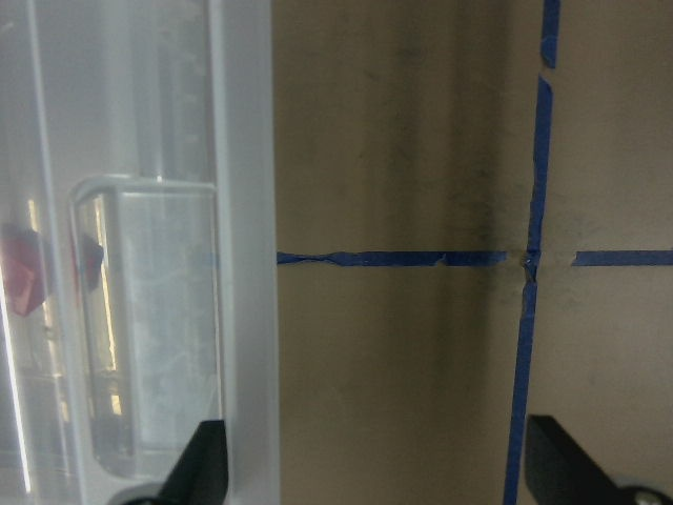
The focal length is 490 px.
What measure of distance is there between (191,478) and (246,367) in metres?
0.044

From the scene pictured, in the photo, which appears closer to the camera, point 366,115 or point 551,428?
point 551,428

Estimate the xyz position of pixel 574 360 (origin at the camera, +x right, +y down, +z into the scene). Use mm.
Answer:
(161, 77, 336)

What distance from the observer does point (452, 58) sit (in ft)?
0.969

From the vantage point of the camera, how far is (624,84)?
30.1 cm

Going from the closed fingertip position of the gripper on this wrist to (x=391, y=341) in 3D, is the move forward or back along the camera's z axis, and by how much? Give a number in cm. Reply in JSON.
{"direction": "forward", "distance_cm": 17.0}

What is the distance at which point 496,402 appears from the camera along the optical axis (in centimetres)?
34.1

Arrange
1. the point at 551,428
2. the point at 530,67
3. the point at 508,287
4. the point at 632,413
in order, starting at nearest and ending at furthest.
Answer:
the point at 551,428, the point at 530,67, the point at 508,287, the point at 632,413

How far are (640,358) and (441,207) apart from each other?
0.179 m

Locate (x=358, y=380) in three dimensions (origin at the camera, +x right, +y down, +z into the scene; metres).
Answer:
(0.010, 0.090, 0.335)

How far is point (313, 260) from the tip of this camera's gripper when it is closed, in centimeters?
16.9

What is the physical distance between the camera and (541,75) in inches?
11.75

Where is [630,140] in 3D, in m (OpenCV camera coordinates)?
(0.183, -0.069, 0.308)

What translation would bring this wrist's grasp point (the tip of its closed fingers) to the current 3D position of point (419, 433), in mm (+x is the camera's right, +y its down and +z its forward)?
(43, 71, 185)

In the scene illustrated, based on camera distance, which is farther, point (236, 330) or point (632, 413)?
point (632, 413)

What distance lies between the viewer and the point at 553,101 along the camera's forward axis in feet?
0.990

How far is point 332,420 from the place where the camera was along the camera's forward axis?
340mm

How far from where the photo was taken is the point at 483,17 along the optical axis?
0.955 ft

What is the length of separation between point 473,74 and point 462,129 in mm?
34

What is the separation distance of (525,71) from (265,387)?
0.820ft

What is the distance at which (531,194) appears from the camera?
1.027 ft

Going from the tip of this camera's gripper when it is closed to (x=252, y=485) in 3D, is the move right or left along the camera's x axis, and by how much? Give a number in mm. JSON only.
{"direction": "left", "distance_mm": 41}

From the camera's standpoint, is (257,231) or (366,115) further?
(366,115)

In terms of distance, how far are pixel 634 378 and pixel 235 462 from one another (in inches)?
11.91

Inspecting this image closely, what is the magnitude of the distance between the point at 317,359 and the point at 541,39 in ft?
0.812

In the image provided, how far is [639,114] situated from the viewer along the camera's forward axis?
0.305 m

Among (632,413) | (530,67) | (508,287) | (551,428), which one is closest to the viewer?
(551,428)
